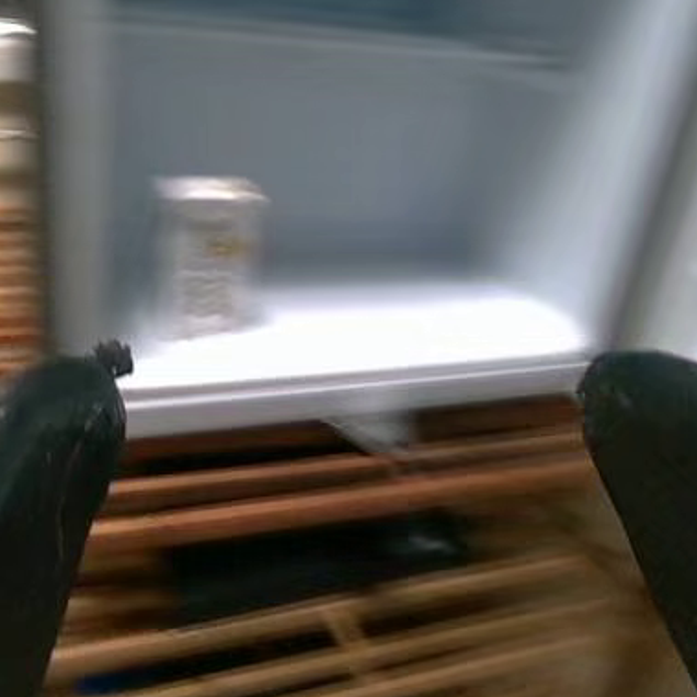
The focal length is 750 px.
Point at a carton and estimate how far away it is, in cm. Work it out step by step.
Location: (208, 252)
Endpoints: (206, 333), (212, 177)
Span in pixels = √((212 - 206)² + (333 - 177)²) = 156 px
Real span ≈ 9.9 cm
Depth = focal length · real span / span in pixels = 750 · 9.9 / 156 = 47.6 cm
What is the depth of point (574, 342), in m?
0.52
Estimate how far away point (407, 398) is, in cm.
48.1
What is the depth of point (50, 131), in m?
0.34
